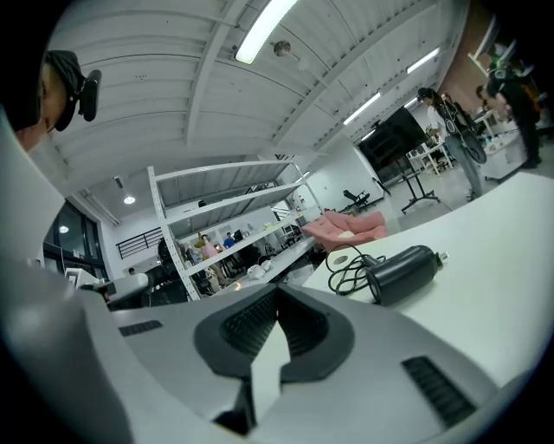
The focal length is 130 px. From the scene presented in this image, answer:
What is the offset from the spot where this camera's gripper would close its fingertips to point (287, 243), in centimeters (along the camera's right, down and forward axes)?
(19.4, 40.7, 213.1)

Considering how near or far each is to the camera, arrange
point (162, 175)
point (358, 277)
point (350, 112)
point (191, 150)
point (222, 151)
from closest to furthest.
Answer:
point (358, 277) < point (162, 175) < point (191, 150) < point (222, 151) < point (350, 112)

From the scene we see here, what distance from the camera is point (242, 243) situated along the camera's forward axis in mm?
1098

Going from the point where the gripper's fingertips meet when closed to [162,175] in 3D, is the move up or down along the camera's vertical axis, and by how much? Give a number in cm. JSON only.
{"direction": "up", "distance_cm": 42.0}

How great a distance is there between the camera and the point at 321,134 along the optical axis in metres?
3.541

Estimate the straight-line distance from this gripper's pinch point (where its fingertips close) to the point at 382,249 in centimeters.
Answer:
42.0

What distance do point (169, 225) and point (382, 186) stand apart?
561.0 cm

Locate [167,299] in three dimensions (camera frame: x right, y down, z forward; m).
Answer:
(-1.046, 0.788, 0.889)

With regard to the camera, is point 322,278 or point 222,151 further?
point 222,151

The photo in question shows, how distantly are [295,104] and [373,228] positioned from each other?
2.554m

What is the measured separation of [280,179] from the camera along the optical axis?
243.3 centimetres

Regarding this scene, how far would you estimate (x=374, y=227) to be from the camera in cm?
120.4

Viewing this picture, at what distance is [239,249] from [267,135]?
262.2 cm

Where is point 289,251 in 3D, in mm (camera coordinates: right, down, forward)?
(169, 477, 1731)

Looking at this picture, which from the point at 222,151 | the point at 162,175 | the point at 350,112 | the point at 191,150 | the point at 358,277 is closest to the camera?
the point at 358,277

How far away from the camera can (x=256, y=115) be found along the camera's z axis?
195.8 cm

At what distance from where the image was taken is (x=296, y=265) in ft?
6.644

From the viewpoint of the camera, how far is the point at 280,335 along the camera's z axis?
0.772ft

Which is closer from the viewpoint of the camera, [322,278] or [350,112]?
[322,278]

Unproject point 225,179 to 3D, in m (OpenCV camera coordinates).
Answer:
(-0.661, -0.485, 1.562)

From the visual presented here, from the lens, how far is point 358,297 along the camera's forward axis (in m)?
0.229

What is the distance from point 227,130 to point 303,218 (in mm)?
2088

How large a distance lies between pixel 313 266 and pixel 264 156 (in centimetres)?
229.7

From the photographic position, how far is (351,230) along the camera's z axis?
141.0 centimetres

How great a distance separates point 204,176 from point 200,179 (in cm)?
5.8

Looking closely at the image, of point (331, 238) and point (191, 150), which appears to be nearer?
point (331, 238)

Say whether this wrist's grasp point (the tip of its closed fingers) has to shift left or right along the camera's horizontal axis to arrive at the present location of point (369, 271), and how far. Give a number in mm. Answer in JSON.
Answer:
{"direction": "right", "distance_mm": 169}
